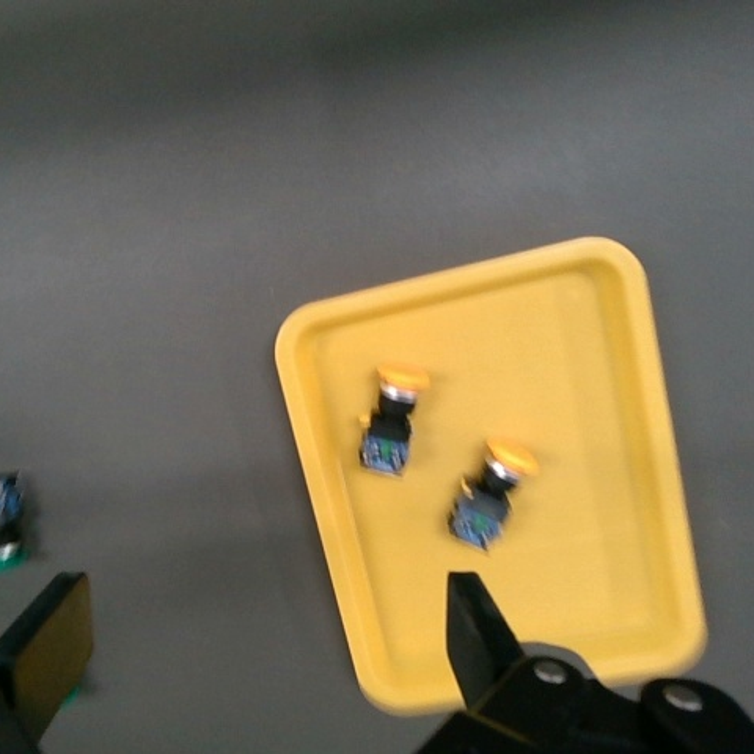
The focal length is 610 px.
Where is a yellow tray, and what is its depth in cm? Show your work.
Position in the image: (534, 344)
Opposite edges: (317, 524), (674, 445)
Apparent size = √((674 - 317)² + (524 - 445)²) = 366 px
Real size ≈ 27.0 cm
Distance from the camera = focal length · real size / apparent size = 610 · 27.0 / 366 = 45.0 cm
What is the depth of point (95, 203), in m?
0.48
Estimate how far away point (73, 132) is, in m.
0.48
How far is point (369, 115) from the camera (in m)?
0.45
